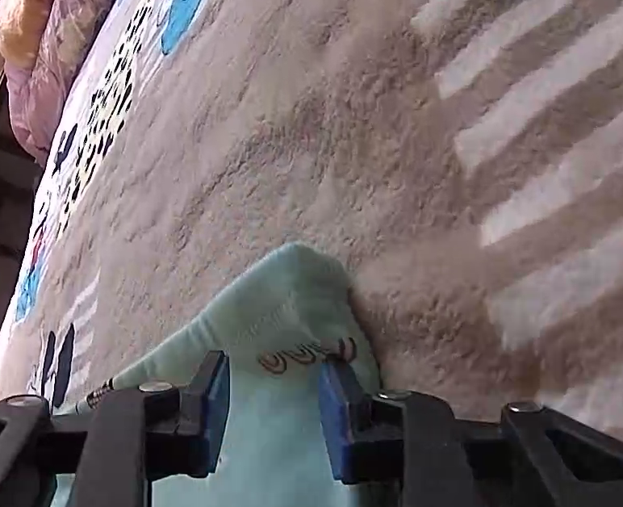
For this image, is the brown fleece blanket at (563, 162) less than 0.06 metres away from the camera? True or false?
False
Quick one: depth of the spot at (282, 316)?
Depth: 0.141 metres.
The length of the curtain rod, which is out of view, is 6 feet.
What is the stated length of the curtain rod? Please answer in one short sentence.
The curtain rod is 6 feet long.
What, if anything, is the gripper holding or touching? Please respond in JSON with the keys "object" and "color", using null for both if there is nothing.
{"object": "cloth", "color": "light teal"}
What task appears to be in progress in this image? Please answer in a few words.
Manipulating fabric on a bed
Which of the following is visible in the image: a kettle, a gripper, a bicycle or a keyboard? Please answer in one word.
Gripper
